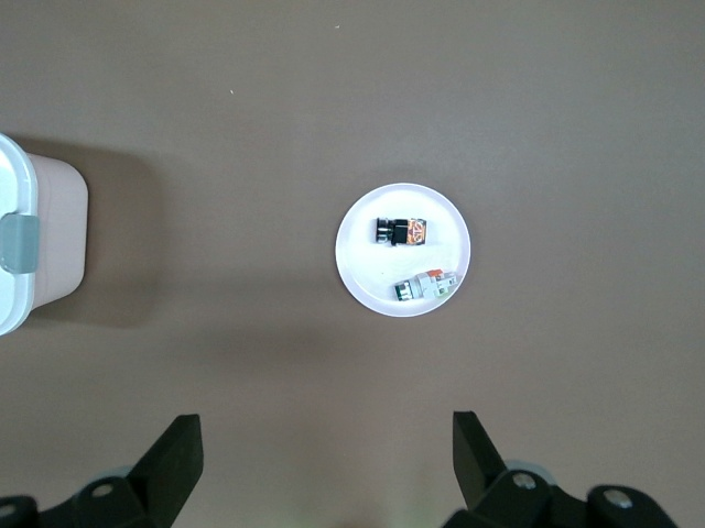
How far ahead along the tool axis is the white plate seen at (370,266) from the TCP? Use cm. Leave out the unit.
44.3

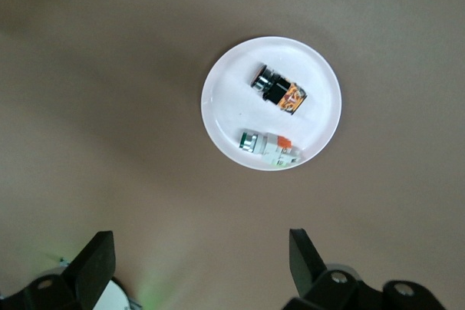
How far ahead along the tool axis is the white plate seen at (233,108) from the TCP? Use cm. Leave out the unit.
26.3

